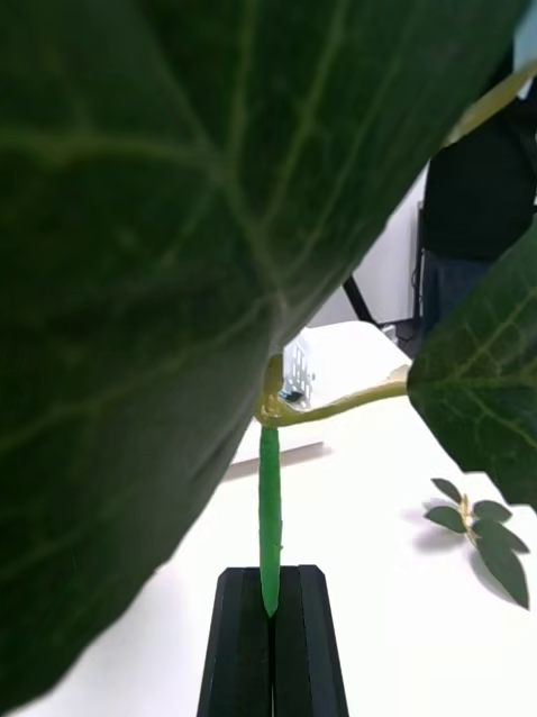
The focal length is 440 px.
> The spot at pixel 393,497 is how far from the camera? I need it in cm.
about 56.8 centimeters
> Range to the spot at pixel 125,689? I need it in cm.
about 40.1 centimeters
> Is the spot at pixel 381,424 at a shallower depth than the spot at pixel 403,314? Answer yes or no.
yes
> Depth reading at the spot at pixel 288,477? I need it in cm.
about 61.9 centimeters
> checking depth order, the spot at pixel 238,532 or the spot at pixel 298,400 nearer the camera?
the spot at pixel 238,532
> what's the real distance the spot at pixel 403,314 to the spot at pixel 238,532
I need it in cm.
about 222.2 centimeters
